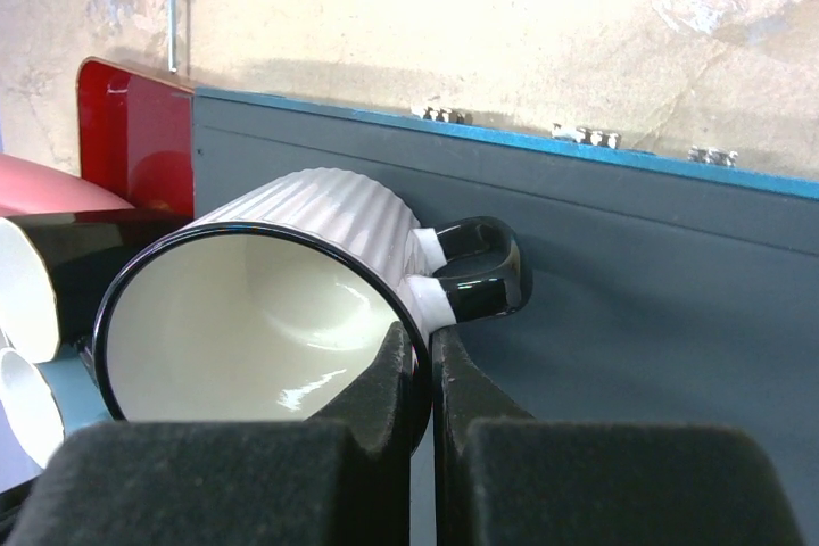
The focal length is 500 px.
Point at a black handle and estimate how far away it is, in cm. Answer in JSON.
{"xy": [488, 292], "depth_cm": 13.4}
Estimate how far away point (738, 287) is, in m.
0.156
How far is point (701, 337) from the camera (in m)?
0.165
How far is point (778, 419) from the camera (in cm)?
15.8
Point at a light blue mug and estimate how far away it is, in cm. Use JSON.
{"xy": [52, 403], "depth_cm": 28.5}
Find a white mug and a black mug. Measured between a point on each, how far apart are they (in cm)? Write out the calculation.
White mug: at (250, 309), depth ≈ 17.2 cm
Black mug: at (56, 255), depth ≈ 25.9 cm
Gap in the image plane ≈ 13.7 cm
Depth gap = 25.9 − 17.2 = 8.7 cm
Distance = √(gap in the image plane² + depth gap²) = √(13.7² + 8.7²) = 16.2 cm
